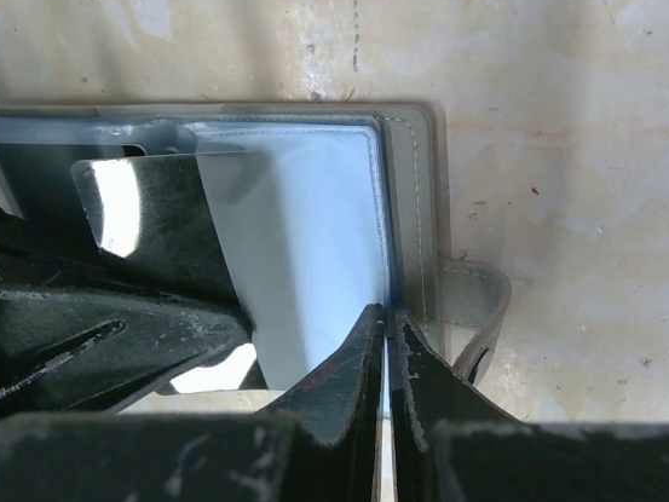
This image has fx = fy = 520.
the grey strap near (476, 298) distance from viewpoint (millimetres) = 139
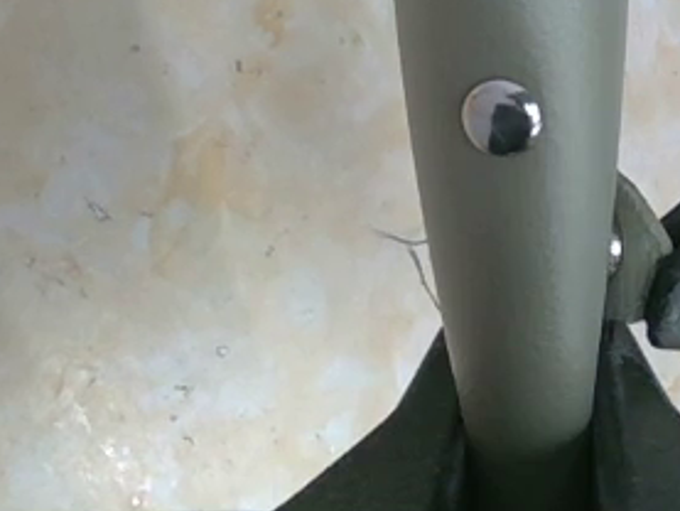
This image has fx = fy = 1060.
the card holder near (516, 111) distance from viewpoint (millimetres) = 86
